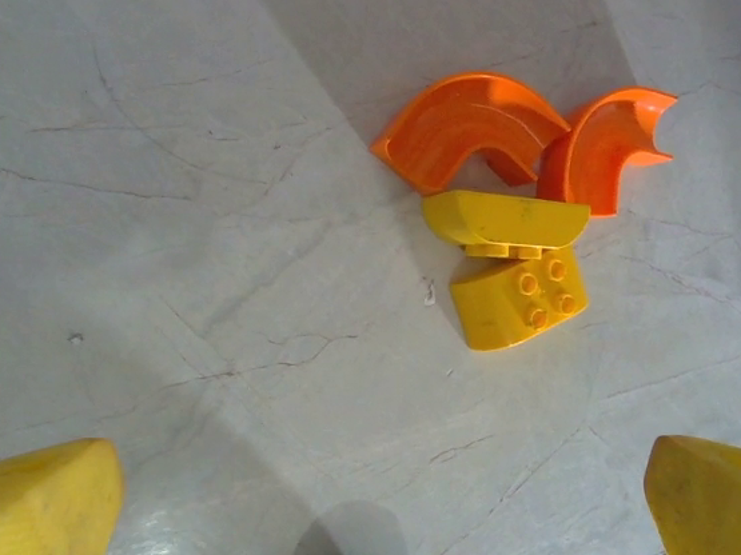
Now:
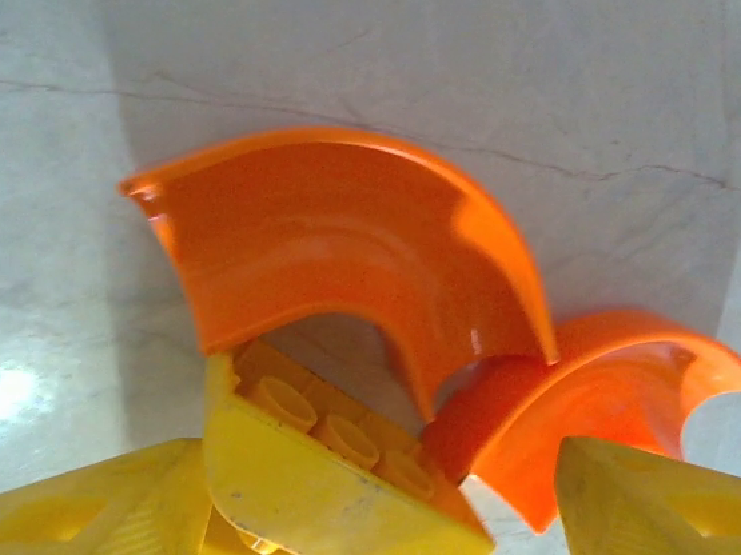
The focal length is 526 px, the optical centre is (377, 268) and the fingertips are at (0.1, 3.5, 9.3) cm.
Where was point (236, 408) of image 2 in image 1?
[464, 194]
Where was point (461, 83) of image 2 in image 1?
[461, 45]
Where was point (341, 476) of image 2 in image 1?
[516, 202]
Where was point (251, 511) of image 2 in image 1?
[491, 232]
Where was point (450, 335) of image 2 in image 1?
[525, 143]
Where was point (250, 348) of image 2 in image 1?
[448, 186]
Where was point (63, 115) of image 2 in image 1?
[335, 137]
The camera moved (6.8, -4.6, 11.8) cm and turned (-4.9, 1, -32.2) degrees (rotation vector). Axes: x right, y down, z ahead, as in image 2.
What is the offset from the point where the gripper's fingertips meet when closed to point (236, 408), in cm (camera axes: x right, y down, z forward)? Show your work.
Match in image 1: (464, 194)
Lens distortion: small
With the camera's turn undone = (464, 194) rotated by (4.9, -1, 32.2) degrees = (495, 206)
Disparity in x = 495 − 236 = 259 px
Pixels from centre = 495 − 377 = 118 px
Depth = (focal length × move right − pixels from centre × move ahead) / disparity = (526 × 6.8 − 118 × 11.8) / 259 = (3576.8 − 1392.4) / 259 = 2184.4 / 259 = 8.4 cm
Right of the camera = (x − centre x) × depth / focal length = (236 − 377) × 8.4 / 526 = -2.3 cm
Down from the camera = (y − centre y) × depth / focal length = (408 − 268) × 8.4 / 526 = 2.2 cm
From the fingertips = (right, down, depth) − fingertips = (-2.3, 2.2, 8.4) − (0.1, 3.5, 9.3) = (-2.4, -1.3, -0.9) cm
Would the fingertips close on that exact spot? maybe
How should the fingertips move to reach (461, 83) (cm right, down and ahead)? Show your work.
Match in image 1: (461, 45)
Lens distortion: small
With the camera's turn undone = (461, 45) rotated by (4.9, -1, 32.2) degrees = (576, 74)
Disparity in x = 576 − 461 = 115 px
Pixels from centre = 576 − 377 = 199 px
Depth = (focal length × move right − pixels from centre × move ahead) / disparity = (526 × 6.8 − 199 × 11.8) / 115 = (3576.8 − 2348.2) / 115 = 1228.6 / 115 = 10.7 cm
Right of the camera = (x − centre x) × depth / focal length = (461 − 377) × 10.7 / 526 = 1.7 cm
Down from the camera = (y − centre y) × depth / focal length = (83 − 268) × 10.7 / 526 = -3.8 cm
From the fingertips = (right, down, depth) − fingertips = (1.7, -3.8, 10.7) − (0.1, 3.5, 9.3) = (1.6, -7.3, 1.4) cm
Would the fingertips close on that exact spot? no
